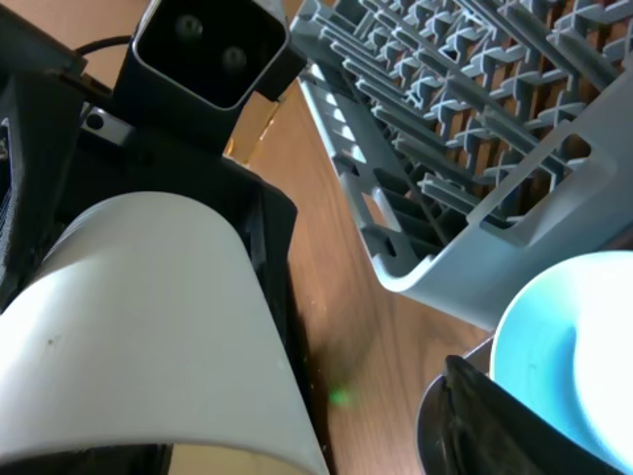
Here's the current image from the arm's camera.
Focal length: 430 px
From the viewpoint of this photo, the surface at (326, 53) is 583 millimetres away.
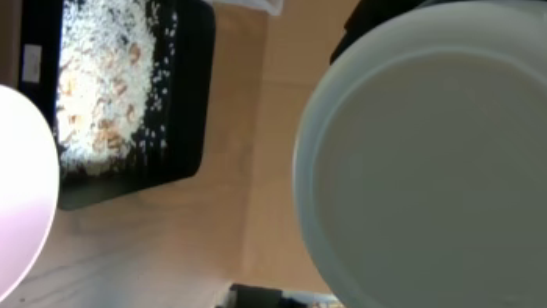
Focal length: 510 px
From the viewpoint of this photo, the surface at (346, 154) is 82 millimetres away.
